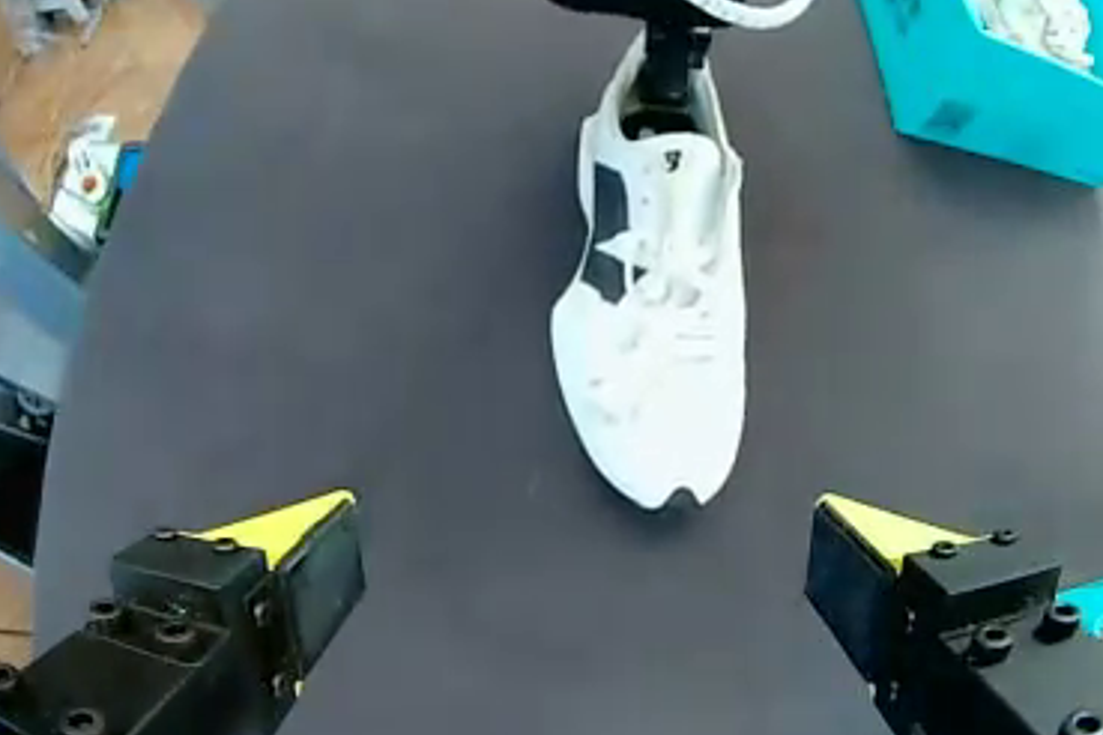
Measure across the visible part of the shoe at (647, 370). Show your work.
Physical span: about 20.4 cm
Edge pixels: (647, 135), (647, 509)
Span in the image = 509 - 135 = 374 px
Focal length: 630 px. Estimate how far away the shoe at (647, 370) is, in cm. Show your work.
Depth = focal length * physical span / span in the image = 630 * 20.4 / 374 = 34.4 cm
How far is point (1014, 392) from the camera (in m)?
0.419
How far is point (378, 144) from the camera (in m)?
0.444
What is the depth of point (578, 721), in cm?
30.2
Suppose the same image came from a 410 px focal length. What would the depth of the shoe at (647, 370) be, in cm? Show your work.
Depth = focal length * physical span / span in the image = 410 * 20.4 / 374 = 22.4 cm
